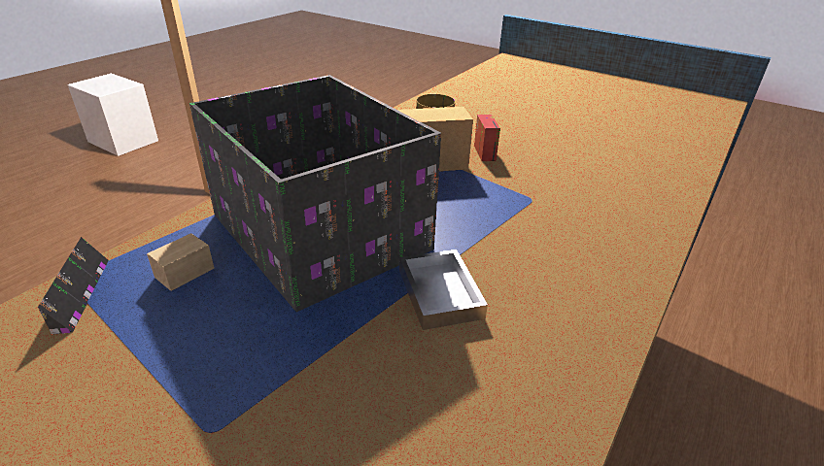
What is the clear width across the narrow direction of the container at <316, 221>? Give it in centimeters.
23.7

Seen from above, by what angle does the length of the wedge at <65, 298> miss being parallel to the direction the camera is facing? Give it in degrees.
10

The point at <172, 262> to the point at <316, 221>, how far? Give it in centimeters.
23.1

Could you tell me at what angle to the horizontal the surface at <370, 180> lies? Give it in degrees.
90

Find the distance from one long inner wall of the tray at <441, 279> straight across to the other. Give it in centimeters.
7.6

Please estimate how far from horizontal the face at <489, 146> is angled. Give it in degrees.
90

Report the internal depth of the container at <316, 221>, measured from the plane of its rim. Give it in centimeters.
19.9

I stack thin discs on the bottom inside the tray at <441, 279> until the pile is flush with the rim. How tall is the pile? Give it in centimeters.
1.9

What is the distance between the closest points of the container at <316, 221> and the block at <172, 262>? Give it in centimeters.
5.5

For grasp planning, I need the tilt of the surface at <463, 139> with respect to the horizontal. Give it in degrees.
90

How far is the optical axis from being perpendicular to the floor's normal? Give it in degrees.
35

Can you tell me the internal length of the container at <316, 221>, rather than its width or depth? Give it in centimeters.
29.4

